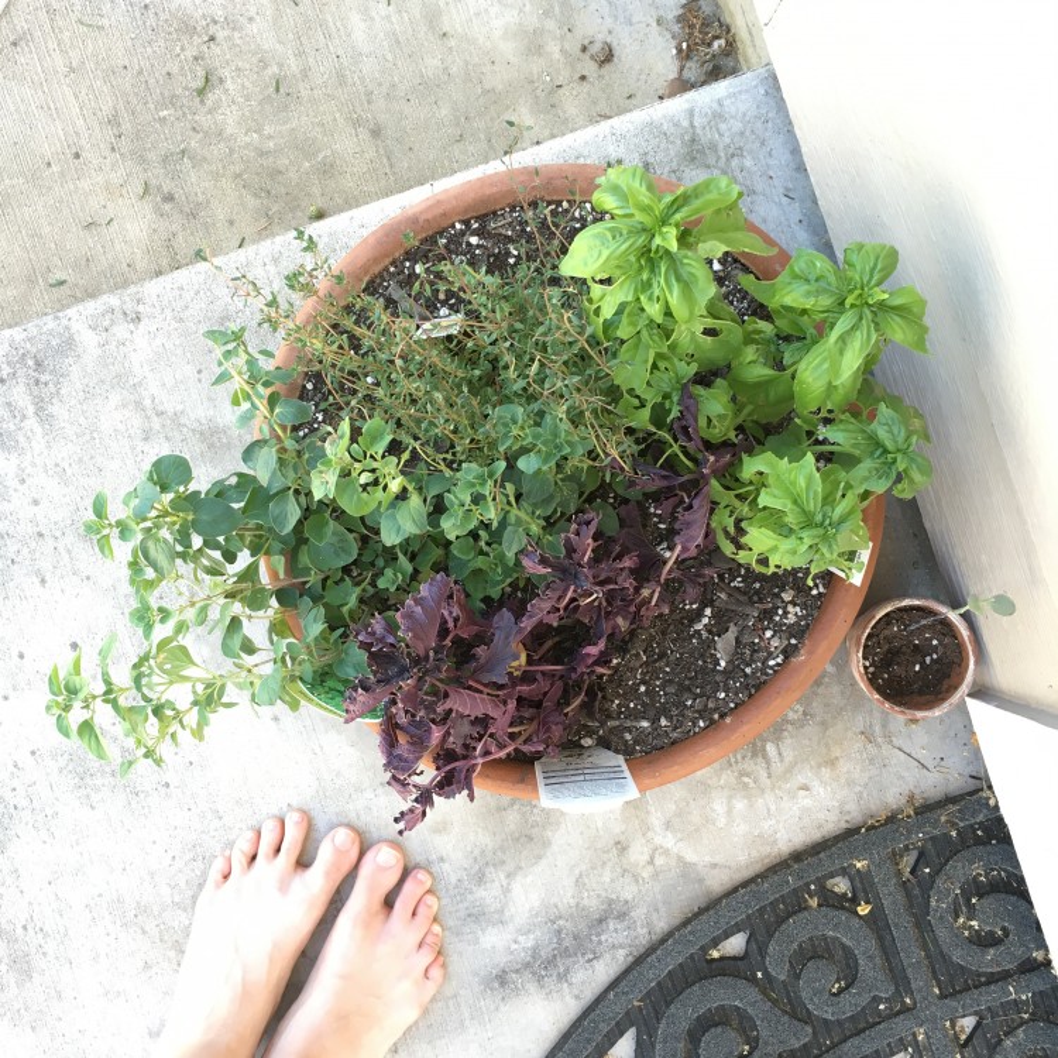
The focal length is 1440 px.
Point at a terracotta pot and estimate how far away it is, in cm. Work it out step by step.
Location: (763, 267)
Edge pixels: (442, 193), (758, 730)
Apparent span = sqrt((758 - 442)^2 + (730 - 193)^2) = 623 px
True span ≈ 42.7 cm
Depth = focal length * true span / apparent span = 1440 * 42.7 / 623 = 98.7 cm
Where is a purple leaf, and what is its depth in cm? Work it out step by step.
Location: (423, 614)
Edge pixels: (412, 649), (439, 573)
Apparent span = sqrt((439 - 412)^2 + (649 - 573)^2) = 81 px
True span ≈ 4.7 cm
Depth = focal length * true span / apparent span = 1440 * 4.7 / 81 = 83.6 cm
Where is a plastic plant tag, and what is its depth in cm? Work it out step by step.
Location: (584, 780)
Edge pixels: (536, 780), (634, 782)
Apparent span = sqrt((634 - 536)^2 + (782 - 780)^2) = 98 px
True span ≈ 6.4 cm
Depth = focal length * true span / apparent span = 1440 * 6.4 / 98 = 94.0 cm
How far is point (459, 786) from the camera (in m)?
0.872
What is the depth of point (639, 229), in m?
0.771
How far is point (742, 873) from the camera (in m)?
1.139
